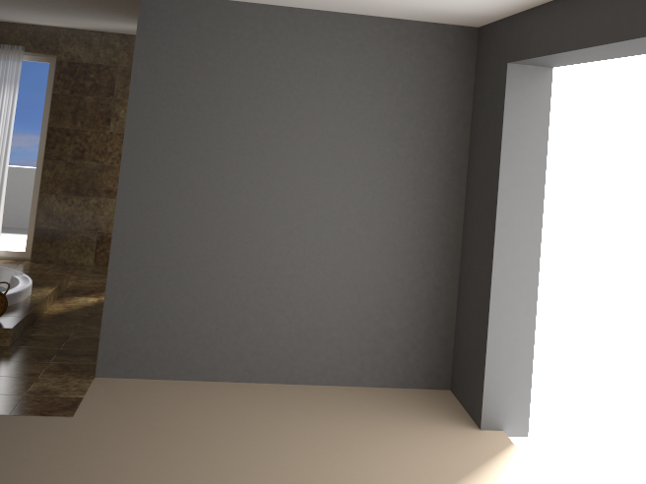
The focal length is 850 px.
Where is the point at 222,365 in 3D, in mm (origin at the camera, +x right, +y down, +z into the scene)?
(-646, 771, 5971)

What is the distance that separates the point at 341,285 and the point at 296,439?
1.20 m

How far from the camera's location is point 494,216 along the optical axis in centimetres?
527

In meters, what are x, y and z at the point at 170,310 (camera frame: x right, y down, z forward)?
(-0.98, 0.42, 5.88)

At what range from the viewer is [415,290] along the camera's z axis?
19.8 feet

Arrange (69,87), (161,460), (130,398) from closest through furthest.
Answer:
(161,460), (130,398), (69,87)

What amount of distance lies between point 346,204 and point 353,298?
24.9 inches

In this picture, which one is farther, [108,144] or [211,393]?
[108,144]

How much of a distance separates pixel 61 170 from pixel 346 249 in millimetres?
4628

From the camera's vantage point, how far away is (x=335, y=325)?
19.7 ft

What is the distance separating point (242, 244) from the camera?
19.2 feet

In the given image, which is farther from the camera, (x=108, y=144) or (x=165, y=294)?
(x=108, y=144)

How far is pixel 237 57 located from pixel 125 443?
240 cm

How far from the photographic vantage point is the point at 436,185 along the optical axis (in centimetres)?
594

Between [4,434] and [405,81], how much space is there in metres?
3.13

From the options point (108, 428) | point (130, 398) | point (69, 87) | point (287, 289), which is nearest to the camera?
point (108, 428)

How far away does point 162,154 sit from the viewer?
5.73m

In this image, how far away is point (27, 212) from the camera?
12.0 meters

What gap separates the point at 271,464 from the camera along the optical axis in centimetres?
472

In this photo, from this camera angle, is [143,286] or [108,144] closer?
[143,286]

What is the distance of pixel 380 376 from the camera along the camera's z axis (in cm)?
609

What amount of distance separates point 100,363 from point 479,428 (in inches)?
95.0

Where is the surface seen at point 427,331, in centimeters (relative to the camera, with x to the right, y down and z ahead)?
(72, 59, 608)
